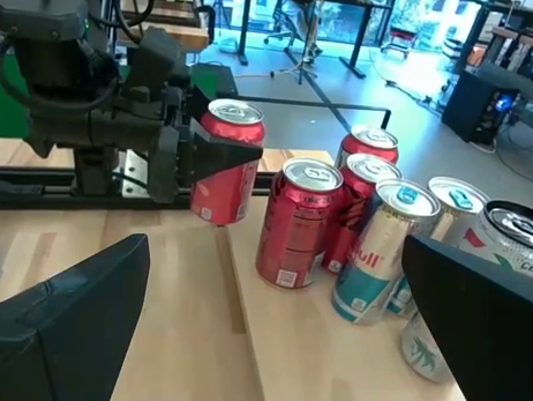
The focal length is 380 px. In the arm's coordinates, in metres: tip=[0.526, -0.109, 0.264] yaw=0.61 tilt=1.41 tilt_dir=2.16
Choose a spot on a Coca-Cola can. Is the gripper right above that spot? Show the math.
Coca-Cola can: pixel (307, 183)
Going straight down, the gripper lands: below the picture
Gap right in the picture ≈ 0.047 m
Gap up in the picture ≈ 0.190 m
Picture right, in the arm's axes = (cos(yaw), sin(yaw)) = (cos(0.61), sin(0.61)) = (0.820, 0.573)
Picture up, in the arm's axes = (-sin(yaw), cos(yaw)) = (-0.573, 0.820)
Move = gap right * picture right + gap up * picture up = 0.047 * (0.820, 0.573) + 0.190 * (-0.573, 0.820) = (-0.070, 0.183) m
New position = tip + move = (0.526, -0.109) + (-0.070, 0.183) = (0.456, 0.074) m
Length of the move = sqrt((-0.070)^2 + 0.183^2) = 0.196 m
Lined up (within 0.02 m)? 0.196 >= 0.02, so no
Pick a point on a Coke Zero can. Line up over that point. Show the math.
Coke Zero can: pixel (366, 169)
Going straight down, the gripper lands: below the picture
Gap right in the picture ≈ 0.108 m
Gap up in the picture ≈ 0.227 m
Picture right, in the arm's axes = (cos(yaw), sin(yaw)) = (cos(0.61), sin(0.61)) = (0.820, 0.573)
Picture up, in the arm's axes = (-sin(yaw), cos(yaw)) = (-0.573, 0.820)
Move = gap right * picture right + gap up * picture up = 0.108 * (0.820, 0.573) + 0.227 * (-0.573, 0.820) = (-0.042, 0.248) m
New position = tip + move = (0.526, -0.109) + (-0.042, 0.248) = (0.484, 0.139) m
Length of the move = sqrt((-0.042)^2 + 0.248^2) = 0.252 m
Already lined up (within 0.02 m)? 0.252 >= 0.02, so no
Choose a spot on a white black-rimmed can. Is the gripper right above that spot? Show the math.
White black-rimmed can: pixel (515, 237)
Going straight down, the gripper lands: below the picture
Gap right in the picture ≈ 0.166 m
Gap up in the picture ≈ 0.105 m
Picture right, in the arm's axes = (cos(yaw), sin(yaw)) = (cos(0.61), sin(0.61)) = (0.820, 0.573)
Picture up, in the arm's axes = (-sin(yaw), cos(yaw)) = (-0.573, 0.820)
Move = gap right * picture right + gap up * picture up = 0.166 * (0.820, 0.573) + 0.105 * (-0.573, 0.820) = (0.076, 0.181) m
New position = tip + move = (0.526, -0.109) + (0.076, 0.181) = (0.602, 0.072) m
Length of the move = sqrt(0.076^2 + 0.181^2) = 0.196 m
Lined up (within 0.02 m)? 0.196 >= 0.02, so no
